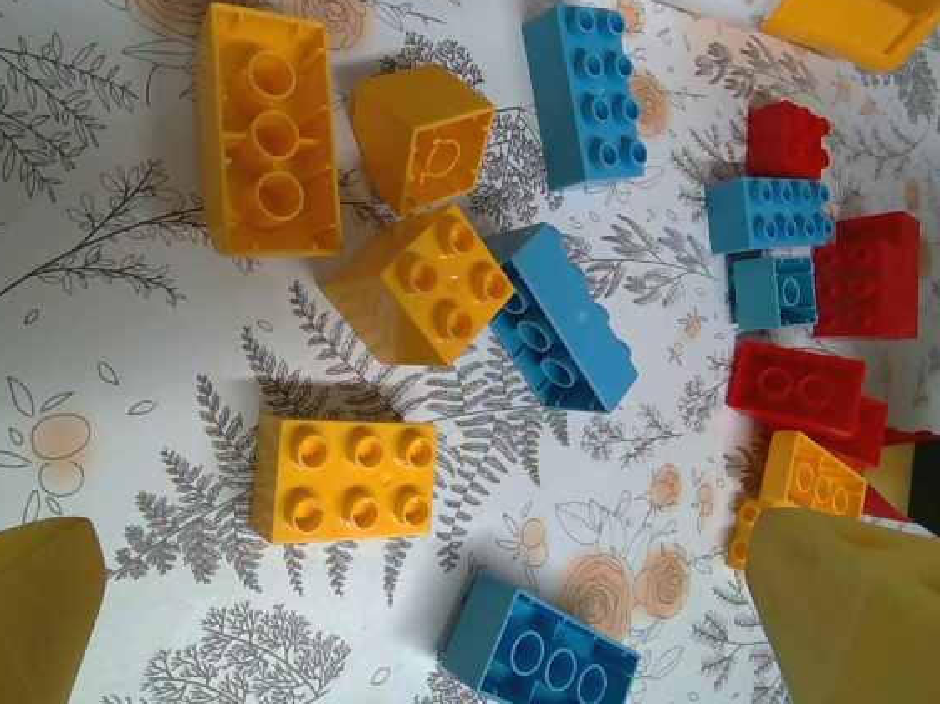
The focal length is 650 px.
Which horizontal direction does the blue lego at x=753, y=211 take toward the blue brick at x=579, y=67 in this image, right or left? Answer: Left
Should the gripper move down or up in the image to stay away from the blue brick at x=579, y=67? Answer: Down
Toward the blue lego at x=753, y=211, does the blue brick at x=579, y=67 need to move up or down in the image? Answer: Down
